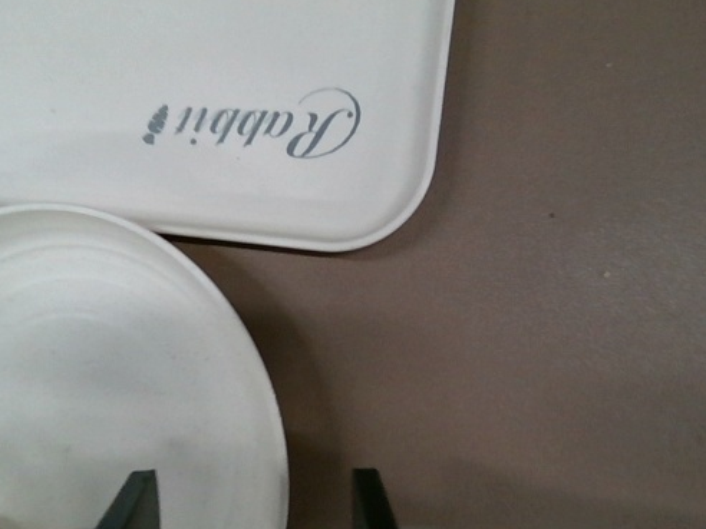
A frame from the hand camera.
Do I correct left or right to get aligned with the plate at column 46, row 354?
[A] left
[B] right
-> [A] left
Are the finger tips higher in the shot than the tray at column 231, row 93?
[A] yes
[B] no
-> [B] no
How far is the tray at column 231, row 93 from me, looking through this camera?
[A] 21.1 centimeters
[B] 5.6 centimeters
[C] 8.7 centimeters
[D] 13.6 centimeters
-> [A] 21.1 centimeters
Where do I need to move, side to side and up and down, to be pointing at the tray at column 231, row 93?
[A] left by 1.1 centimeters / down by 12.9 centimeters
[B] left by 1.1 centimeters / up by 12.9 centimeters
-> [B] left by 1.1 centimeters / up by 12.9 centimeters
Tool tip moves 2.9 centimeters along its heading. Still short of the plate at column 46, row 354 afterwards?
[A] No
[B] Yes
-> [B] Yes
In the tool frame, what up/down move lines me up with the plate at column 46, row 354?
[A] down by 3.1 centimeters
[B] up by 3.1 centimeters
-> [B] up by 3.1 centimeters
